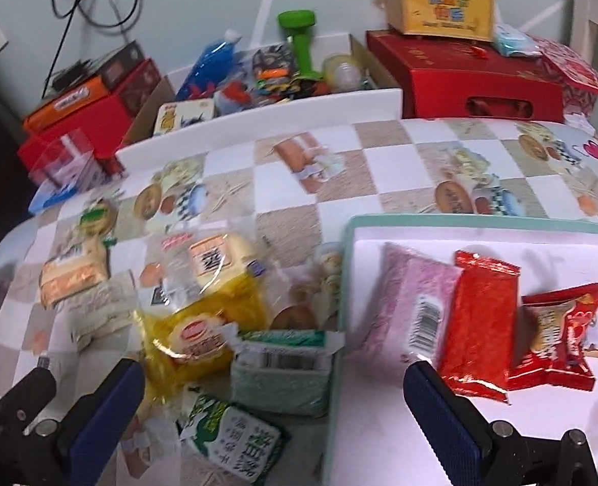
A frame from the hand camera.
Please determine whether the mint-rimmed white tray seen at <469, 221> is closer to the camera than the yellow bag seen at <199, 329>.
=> No
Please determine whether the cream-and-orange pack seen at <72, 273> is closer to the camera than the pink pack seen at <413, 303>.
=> No
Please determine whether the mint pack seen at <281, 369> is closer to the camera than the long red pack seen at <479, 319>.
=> Yes
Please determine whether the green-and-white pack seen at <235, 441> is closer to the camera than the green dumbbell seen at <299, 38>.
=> Yes
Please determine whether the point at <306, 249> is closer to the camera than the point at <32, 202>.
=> Yes
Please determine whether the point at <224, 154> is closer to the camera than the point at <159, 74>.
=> Yes
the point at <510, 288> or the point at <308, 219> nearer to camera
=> The point at <510, 288>, it seems.
